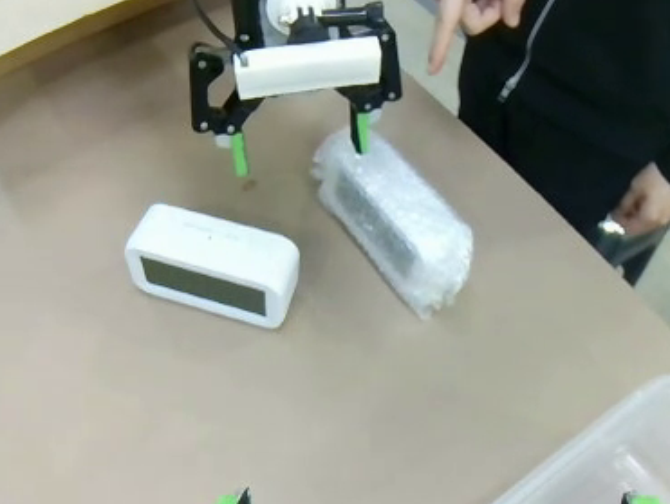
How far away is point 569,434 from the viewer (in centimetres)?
51.0

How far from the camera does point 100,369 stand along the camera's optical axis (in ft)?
1.707

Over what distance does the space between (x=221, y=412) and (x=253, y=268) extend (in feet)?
0.386

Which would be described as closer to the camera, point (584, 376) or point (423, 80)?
point (584, 376)

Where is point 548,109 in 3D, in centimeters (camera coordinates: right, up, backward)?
(24.3, 17.0, -72.5)

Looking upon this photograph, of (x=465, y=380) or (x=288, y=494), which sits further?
(x=465, y=380)

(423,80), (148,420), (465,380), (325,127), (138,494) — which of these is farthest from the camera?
(423,80)

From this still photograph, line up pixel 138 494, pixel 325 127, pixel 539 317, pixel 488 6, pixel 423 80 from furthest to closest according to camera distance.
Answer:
pixel 423 80
pixel 325 127
pixel 488 6
pixel 539 317
pixel 138 494

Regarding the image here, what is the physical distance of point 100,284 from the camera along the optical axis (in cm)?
56.6

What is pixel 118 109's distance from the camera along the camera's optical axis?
691mm

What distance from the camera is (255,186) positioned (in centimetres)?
63.5

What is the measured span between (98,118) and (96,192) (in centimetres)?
10.7

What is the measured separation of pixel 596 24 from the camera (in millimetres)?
630

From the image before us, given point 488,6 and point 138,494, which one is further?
point 488,6

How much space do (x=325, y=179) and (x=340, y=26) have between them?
0.824 ft

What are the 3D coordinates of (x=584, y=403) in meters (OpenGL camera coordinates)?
(0.214, -0.129, -0.526)

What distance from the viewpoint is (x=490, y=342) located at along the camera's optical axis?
0.555 meters

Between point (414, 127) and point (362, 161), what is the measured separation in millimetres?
161

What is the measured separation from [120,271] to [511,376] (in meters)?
0.358

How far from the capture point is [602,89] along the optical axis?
0.666 metres

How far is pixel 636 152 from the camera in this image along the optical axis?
0.715m

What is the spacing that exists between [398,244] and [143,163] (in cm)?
28.2

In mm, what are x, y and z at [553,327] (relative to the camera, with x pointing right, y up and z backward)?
(196, -67, -566)
